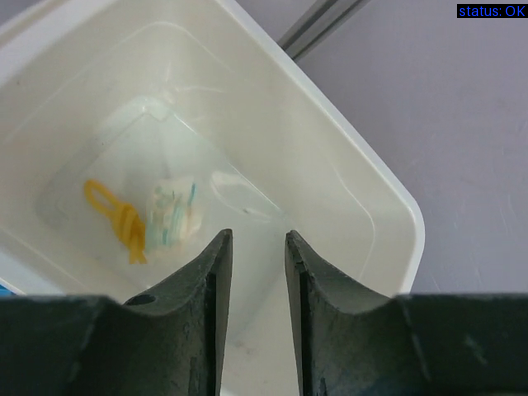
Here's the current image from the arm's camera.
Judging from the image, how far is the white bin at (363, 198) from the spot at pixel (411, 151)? 2.8 inches
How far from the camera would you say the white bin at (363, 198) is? 13.0 inches
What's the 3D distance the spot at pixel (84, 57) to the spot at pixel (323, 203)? 10.5 inches
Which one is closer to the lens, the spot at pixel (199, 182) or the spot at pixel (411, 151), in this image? the spot at pixel (411, 151)
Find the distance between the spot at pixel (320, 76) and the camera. 16.9 inches
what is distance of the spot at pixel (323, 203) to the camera 14.7 inches
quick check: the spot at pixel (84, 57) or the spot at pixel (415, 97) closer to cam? the spot at pixel (84, 57)
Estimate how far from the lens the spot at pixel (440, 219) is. 12.6 inches
